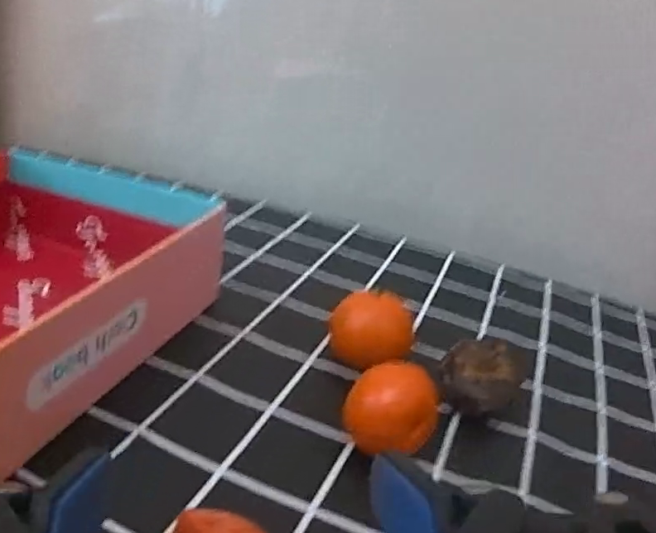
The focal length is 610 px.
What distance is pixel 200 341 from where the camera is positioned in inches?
12.26

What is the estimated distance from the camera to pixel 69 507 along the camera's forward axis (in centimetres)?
9.1

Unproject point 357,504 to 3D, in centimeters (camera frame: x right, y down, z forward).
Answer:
(1.3, 9.2, 22.8)

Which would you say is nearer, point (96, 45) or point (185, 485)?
point (185, 485)

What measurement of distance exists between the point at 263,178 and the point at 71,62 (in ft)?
0.795

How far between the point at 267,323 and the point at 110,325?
11.2 cm

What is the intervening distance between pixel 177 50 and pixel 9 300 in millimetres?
315

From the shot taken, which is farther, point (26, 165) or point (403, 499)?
point (26, 165)

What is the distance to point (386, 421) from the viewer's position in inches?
9.40

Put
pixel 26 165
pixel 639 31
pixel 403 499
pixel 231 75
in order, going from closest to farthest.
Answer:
1. pixel 403 499
2. pixel 26 165
3. pixel 639 31
4. pixel 231 75

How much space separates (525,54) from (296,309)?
0.888 feet

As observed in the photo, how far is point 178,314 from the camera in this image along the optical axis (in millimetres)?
307

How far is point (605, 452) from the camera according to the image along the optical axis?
28.0cm

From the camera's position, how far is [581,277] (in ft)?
1.578

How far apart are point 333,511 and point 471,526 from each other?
15.5 centimetres

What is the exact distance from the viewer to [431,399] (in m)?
0.247

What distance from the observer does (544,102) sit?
44.9cm

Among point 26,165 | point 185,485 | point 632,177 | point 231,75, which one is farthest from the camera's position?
point 231,75

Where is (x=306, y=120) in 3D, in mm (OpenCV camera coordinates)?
(-17, -125, 517)

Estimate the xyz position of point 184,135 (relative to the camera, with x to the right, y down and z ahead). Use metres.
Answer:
(-0.132, -0.124, 0.558)

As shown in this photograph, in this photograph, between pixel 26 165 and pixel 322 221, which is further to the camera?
pixel 322 221

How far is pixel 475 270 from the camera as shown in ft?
1.498

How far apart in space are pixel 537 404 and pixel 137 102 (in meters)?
0.451
